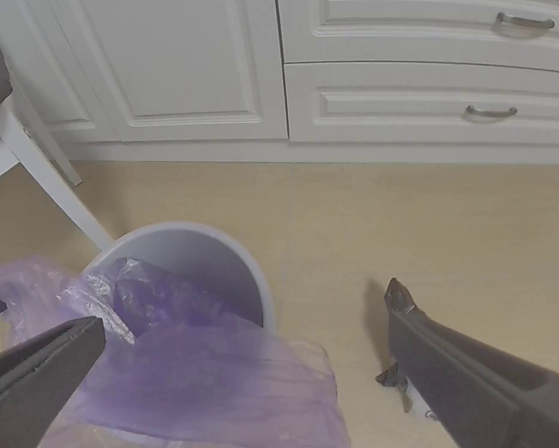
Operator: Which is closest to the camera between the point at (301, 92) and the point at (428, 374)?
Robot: Of the point at (428, 374) and the point at (301, 92), the one nearer the lens is the point at (428, 374).
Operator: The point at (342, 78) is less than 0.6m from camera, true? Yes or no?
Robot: Yes
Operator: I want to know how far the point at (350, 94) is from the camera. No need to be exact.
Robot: The photo places the point at (350, 94) at a depth of 0.52m.
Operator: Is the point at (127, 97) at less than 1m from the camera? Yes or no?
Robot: Yes
